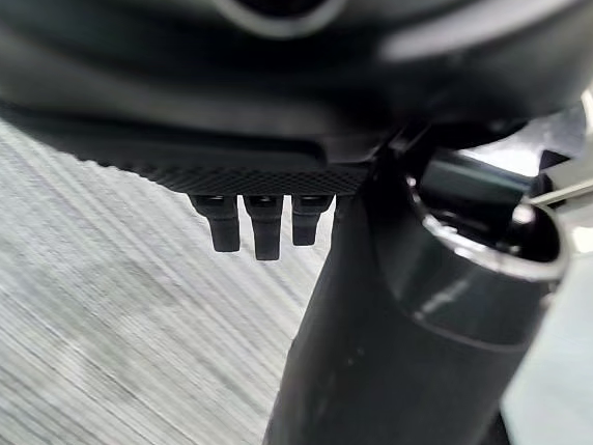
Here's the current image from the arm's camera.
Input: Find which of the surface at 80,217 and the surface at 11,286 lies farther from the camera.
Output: The surface at 80,217
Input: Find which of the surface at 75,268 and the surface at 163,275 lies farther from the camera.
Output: The surface at 163,275
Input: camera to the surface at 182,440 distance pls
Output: 34.0cm
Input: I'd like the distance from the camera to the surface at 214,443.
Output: 35.8cm
